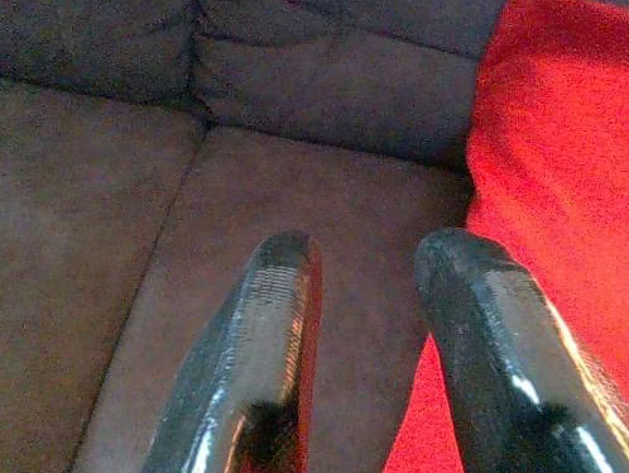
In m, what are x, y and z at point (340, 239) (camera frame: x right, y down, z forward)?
(0.023, 0.003, 0.425)

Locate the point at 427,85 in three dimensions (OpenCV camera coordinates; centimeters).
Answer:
(11.5, -15.2, 50.3)

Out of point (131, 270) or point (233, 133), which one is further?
point (233, 133)

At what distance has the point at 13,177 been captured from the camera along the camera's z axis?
1.321 feet

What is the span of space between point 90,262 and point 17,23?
0.266 metres

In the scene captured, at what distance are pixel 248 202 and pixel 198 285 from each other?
9.7 cm

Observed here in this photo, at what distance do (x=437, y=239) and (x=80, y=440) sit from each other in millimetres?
294

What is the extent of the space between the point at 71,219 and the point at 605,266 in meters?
0.375

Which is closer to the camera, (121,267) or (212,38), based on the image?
(121,267)

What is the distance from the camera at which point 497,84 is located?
1.554ft

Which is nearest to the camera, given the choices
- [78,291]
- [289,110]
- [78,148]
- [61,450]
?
[61,450]

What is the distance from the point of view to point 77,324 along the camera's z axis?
342 millimetres

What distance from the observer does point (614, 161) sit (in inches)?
15.12

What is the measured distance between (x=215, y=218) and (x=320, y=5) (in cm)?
23.1

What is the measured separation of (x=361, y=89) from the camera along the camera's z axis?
508 mm

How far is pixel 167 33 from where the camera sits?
1.629ft

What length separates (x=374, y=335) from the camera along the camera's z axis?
360mm

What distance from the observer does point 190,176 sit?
1.519 ft

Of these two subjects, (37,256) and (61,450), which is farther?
(37,256)

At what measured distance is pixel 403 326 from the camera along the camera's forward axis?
0.369 metres

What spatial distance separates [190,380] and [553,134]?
418mm

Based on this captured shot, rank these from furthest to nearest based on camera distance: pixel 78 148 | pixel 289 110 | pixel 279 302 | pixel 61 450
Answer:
pixel 289 110 → pixel 78 148 → pixel 61 450 → pixel 279 302

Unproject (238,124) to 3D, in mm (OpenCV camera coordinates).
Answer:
(-78, -117, 536)
